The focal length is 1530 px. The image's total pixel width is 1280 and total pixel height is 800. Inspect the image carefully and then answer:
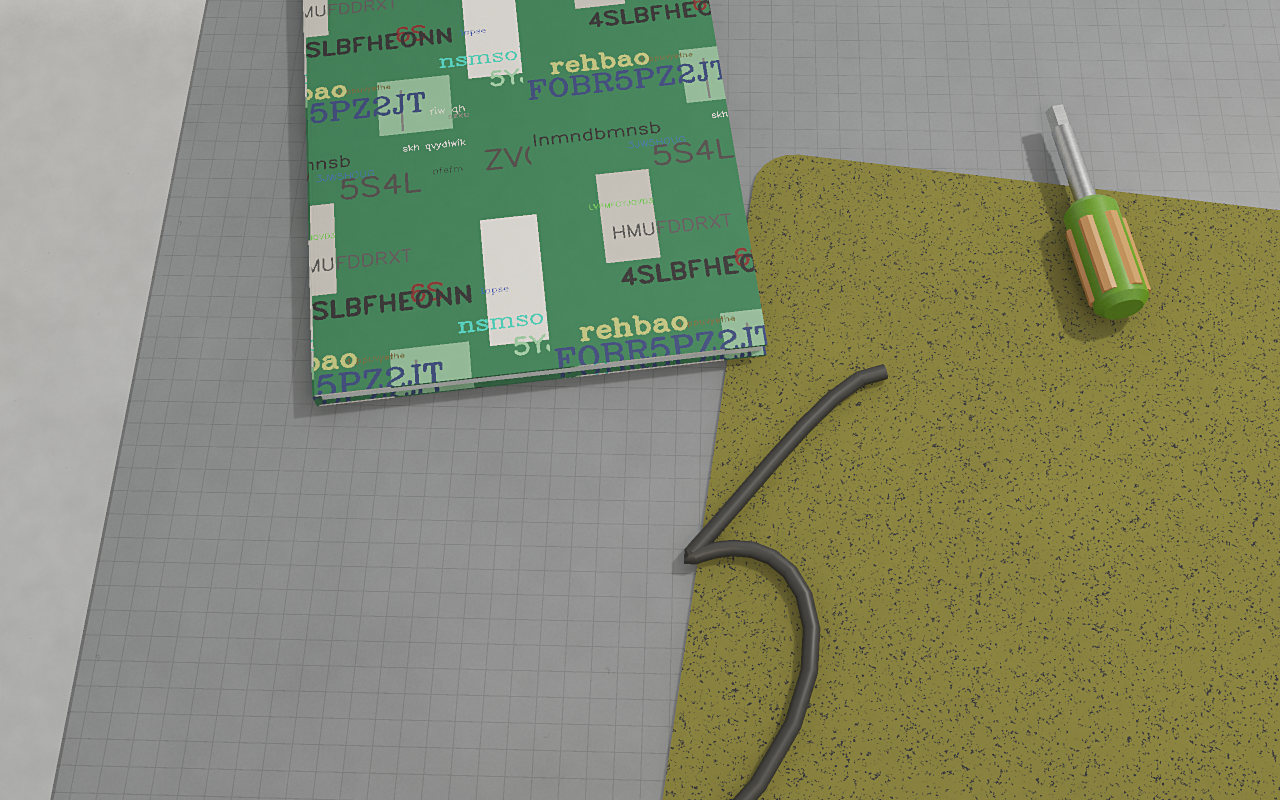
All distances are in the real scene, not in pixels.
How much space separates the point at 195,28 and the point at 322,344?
126.9cm

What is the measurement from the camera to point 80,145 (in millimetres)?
1654

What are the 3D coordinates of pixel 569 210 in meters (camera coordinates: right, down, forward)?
(-0.028, -0.074, 0.600)

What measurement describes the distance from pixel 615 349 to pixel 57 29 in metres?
1.380

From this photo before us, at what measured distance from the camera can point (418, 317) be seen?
0.581 m

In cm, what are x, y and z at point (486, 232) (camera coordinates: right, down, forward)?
(-6.0, -6.5, 59.6)

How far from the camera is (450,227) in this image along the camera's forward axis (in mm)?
598

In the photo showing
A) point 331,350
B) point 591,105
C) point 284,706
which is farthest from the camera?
point 591,105

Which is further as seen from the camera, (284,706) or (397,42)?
(397,42)

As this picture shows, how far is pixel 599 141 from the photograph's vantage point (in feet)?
2.014

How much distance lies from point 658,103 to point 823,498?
0.180 meters

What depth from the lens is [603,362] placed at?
0.571m

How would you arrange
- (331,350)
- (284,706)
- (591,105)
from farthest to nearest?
(591,105) > (331,350) > (284,706)

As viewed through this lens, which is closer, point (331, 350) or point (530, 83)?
point (331, 350)

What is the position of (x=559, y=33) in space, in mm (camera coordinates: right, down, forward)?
(-34, -153, 638)

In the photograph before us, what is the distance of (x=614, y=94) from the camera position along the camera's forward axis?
2.046 ft

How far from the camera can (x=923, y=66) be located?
639mm

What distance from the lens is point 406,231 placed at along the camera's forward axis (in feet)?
1.960

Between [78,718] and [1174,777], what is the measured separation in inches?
14.68

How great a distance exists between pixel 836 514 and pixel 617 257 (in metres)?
0.131

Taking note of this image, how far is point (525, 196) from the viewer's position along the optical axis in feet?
1.979

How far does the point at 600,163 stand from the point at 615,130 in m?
0.017
